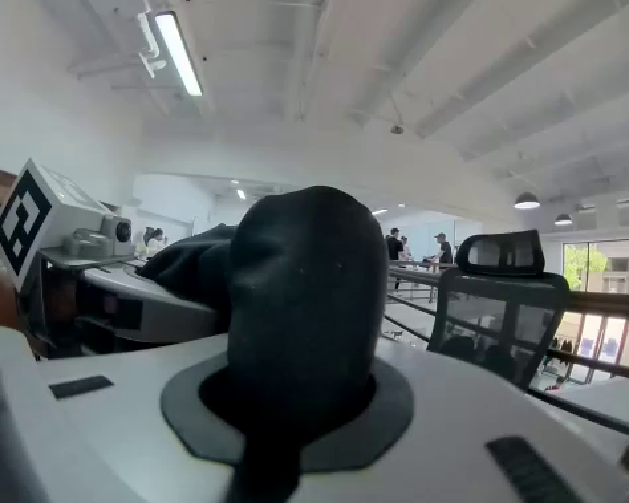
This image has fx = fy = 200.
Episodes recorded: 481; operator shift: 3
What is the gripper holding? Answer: No held object can be clearly made out; a rounded, upright form fills the middle of the view.
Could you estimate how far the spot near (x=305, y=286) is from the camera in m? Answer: 0.07
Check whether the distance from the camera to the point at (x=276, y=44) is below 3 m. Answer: yes
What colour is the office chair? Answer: The office chair is black.
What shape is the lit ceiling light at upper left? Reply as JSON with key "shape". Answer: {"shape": "long rectangle"}
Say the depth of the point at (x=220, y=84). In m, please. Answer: 2.18
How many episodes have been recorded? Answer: 481 episodes have been recorded.
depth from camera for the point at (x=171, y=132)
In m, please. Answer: 2.73
